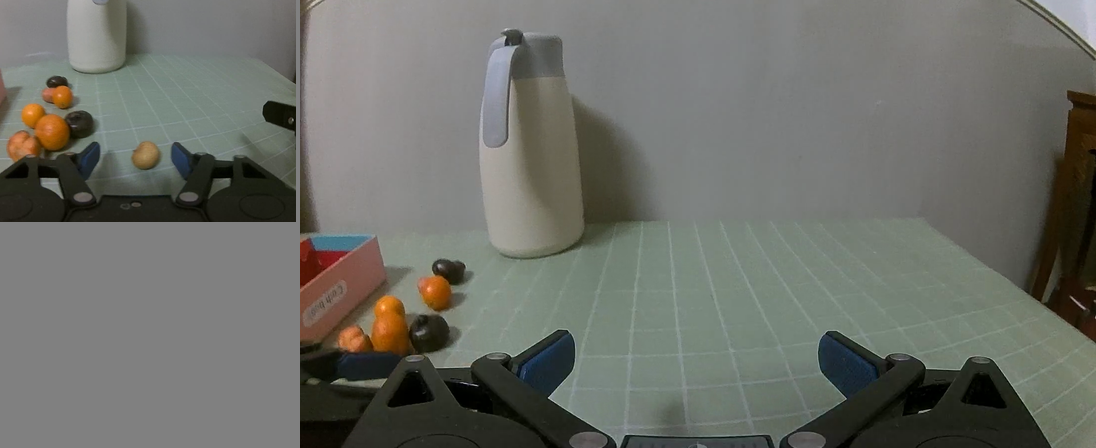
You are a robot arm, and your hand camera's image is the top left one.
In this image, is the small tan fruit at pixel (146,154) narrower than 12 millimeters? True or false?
False
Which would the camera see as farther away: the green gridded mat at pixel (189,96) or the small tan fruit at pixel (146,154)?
The green gridded mat, by depth.
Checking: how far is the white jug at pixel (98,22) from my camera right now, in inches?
It's about 11.9 inches away.
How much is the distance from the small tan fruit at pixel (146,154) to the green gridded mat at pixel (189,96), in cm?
It comes to 17.4 centimeters.
